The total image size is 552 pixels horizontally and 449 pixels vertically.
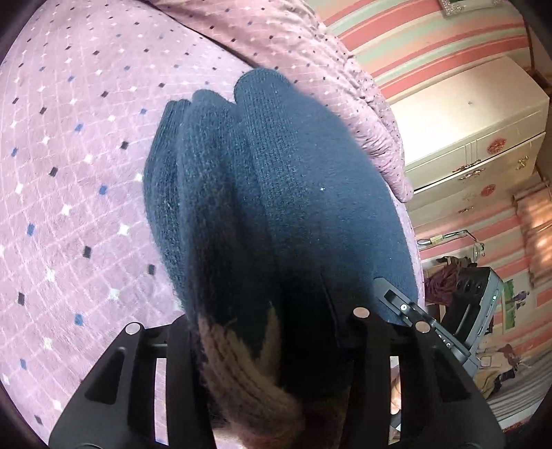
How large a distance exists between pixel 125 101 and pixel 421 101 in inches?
71.12

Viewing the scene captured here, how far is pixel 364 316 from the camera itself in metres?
0.076

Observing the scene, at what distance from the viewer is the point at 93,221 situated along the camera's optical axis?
0.115 meters

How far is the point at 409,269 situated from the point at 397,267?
26mm

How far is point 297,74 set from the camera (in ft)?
1.227

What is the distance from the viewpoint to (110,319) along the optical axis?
10.3cm

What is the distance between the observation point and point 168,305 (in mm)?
140

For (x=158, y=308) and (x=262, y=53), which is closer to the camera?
(x=158, y=308)

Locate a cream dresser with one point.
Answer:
(475, 138)

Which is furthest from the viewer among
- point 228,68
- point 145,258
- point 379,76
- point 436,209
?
point 436,209

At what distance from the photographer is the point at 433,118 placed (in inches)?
42.19

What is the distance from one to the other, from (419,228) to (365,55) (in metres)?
1.960

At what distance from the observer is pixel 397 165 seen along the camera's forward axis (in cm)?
76.5

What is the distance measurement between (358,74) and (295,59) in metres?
0.363

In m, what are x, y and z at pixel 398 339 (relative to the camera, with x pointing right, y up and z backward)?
(0.050, -0.048, -0.067)

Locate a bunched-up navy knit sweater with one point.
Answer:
(276, 193)

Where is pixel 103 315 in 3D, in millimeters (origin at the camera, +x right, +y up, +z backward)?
(-118, -64, -100)

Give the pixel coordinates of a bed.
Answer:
(68,172)

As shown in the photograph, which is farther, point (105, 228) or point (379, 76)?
point (379, 76)

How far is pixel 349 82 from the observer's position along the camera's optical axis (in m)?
0.493
